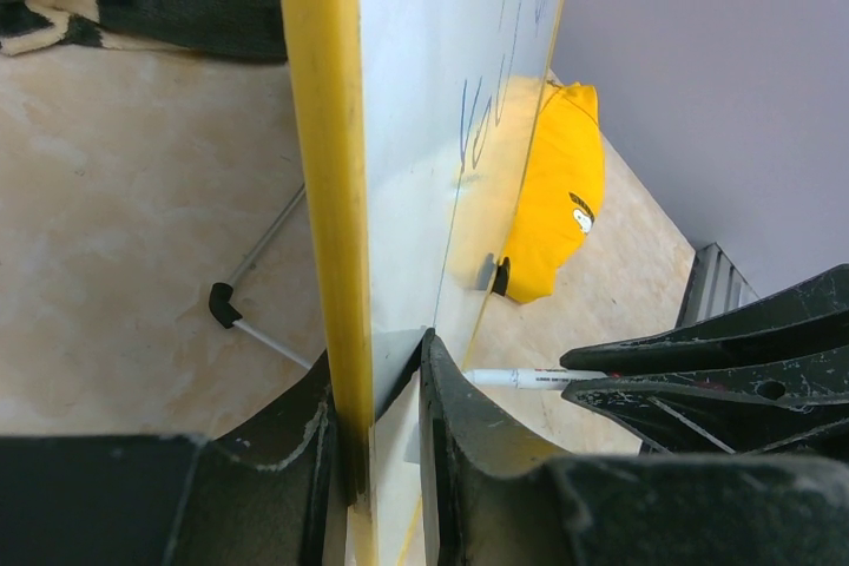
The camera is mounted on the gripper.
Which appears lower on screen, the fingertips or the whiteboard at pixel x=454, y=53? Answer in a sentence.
The fingertips are lower in the picture.

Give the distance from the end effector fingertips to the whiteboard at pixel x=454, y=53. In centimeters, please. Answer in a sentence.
The whiteboard at pixel x=454, y=53 sits 8.2 centimeters from the gripper's fingertips.

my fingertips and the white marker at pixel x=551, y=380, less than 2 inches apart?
Nope

